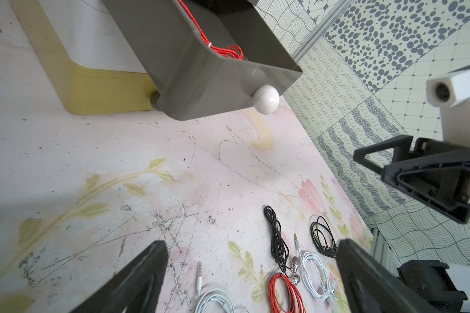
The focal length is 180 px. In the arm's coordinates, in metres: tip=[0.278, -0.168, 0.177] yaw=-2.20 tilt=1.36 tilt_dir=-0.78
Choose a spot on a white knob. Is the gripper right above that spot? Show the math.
White knob: at (265, 96)
Going straight down, the gripper lands at: (158, 304)
Error right in the picture ≈ 0.001 m
Error up in the picture ≈ 0.129 m
Picture right, in the arm's axes = (cos(yaw), sin(yaw)) = (cos(-2.20), sin(-2.20)) = (-0.589, -0.808)
Picture up, in the arm's axes = (-sin(yaw), cos(yaw)) = (0.808, -0.589)
Move = error right * picture right + error up * picture up = 0.001 * (-0.589, -0.808) + 0.129 * (0.808, -0.589) = (0.104, -0.077) m
New position = tip + move = (0.278, -0.168) + (0.104, -0.077) = (0.382, -0.245) m
Length of the move = sqrt(0.104^2 + (-0.077)^2) = 0.129 m
Lined up (within 0.02 m)? 0.129 >= 0.02, so no
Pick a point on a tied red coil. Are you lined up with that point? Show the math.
Tied red coil: at (294, 295)
Going straight down, the gripper lands at: (158, 304)
Error right in the picture ≈ 0.196 m
Error up in the picture ≈ 0.028 m
Picture right, in the arm's axes = (cos(yaw), sin(yaw)) = (cos(-2.20), sin(-2.20)) = (-0.589, -0.808)
Picture up, in the arm's axes = (-sin(yaw), cos(yaw)) = (0.808, -0.589)
Move = error right * picture right + error up * picture up = 0.196 * (-0.589, -0.808) + 0.028 * (0.808, -0.589) = (-0.093, -0.175) m
New position = tip + move = (0.278, -0.168) + (-0.093, -0.175) = (0.185, -0.343) m
Length of the move = sqrt((-0.093)^2 + (-0.175)^2) = 0.198 m
Lined up (within 0.02 m)? 0.198 >= 0.02, so no
